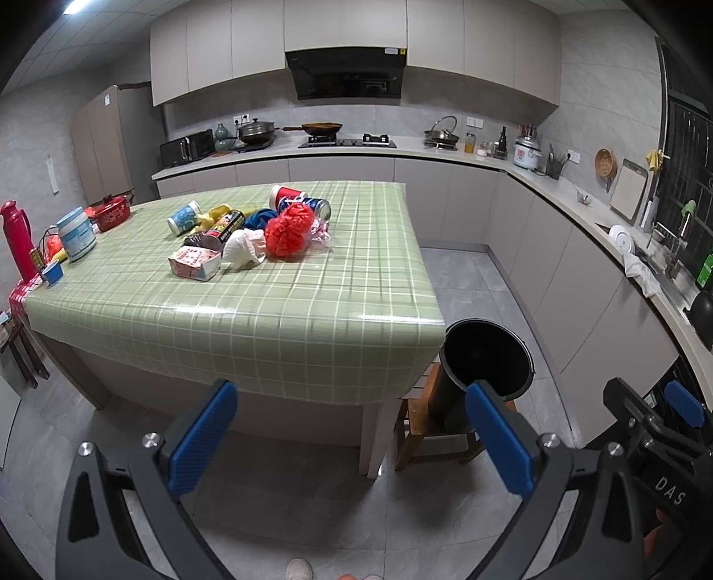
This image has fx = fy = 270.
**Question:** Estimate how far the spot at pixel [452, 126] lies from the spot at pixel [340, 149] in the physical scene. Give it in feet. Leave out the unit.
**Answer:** 3.7

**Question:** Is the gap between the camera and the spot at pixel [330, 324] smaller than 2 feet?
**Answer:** yes

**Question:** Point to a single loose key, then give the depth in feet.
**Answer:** single loose key not found

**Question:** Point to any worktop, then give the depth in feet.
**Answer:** [285, 312], 1.2 feet

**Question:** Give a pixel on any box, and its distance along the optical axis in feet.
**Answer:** [195, 264], 1.4 feet

